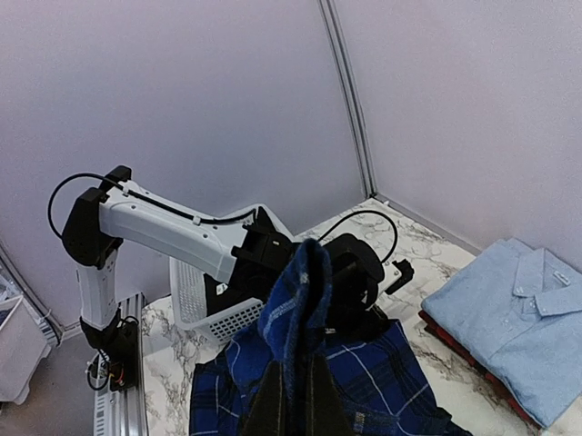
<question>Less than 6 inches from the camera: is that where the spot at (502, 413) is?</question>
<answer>No.</answer>
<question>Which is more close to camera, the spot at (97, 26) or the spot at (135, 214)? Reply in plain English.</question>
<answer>In the depth comparison of the spot at (97, 26) and the spot at (135, 214), the closer one is the spot at (135, 214).</answer>
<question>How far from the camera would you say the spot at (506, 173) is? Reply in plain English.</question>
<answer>As far as I can tell, the spot at (506, 173) is 17.4 inches from the camera.</answer>
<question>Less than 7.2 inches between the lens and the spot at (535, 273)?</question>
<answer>No.</answer>
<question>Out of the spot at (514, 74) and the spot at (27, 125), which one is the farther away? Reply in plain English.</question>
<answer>Of the spot at (514, 74) and the spot at (27, 125), the one with the larger depth is the spot at (27, 125).</answer>
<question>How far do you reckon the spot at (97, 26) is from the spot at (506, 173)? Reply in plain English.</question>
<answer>The Euclidean distance from the spot at (97, 26) to the spot at (506, 173) measures 34.4 inches.</answer>
